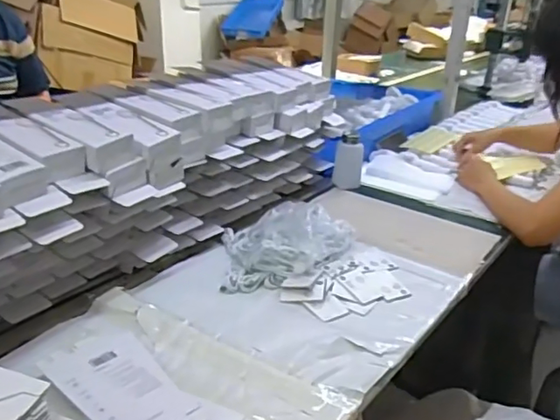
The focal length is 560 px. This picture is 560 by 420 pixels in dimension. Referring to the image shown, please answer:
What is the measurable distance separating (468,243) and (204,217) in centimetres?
51.7

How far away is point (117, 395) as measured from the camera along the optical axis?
2.039 feet

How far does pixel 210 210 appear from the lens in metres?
1.006

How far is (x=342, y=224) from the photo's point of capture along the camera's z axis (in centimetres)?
98.5

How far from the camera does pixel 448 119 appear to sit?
176.9 cm

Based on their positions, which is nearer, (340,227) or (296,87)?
(340,227)

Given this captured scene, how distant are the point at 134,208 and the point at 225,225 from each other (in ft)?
0.844

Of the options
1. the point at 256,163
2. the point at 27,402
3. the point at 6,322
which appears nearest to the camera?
the point at 27,402

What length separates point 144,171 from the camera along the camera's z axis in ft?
2.625

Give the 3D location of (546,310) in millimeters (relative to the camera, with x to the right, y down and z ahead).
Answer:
(628, 237, 1314)

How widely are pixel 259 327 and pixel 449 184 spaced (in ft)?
2.374

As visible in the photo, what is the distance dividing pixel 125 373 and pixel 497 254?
2.323ft

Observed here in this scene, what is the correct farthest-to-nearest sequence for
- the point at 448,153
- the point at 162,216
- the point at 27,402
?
the point at 448,153, the point at 162,216, the point at 27,402

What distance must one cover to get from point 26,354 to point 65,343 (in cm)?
4.6

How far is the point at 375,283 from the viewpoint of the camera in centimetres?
89.8

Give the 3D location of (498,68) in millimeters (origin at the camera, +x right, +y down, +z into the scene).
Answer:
(872, -562, 2289)

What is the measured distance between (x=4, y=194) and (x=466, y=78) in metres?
2.235

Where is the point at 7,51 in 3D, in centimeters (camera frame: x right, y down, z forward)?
(-83.2, -48.0, 174.7)

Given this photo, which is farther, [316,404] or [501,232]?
[501,232]

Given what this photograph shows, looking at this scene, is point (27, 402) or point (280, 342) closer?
point (27, 402)

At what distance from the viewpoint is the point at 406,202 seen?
49.20 inches

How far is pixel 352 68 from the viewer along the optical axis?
8.069ft

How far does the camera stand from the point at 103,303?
804 millimetres
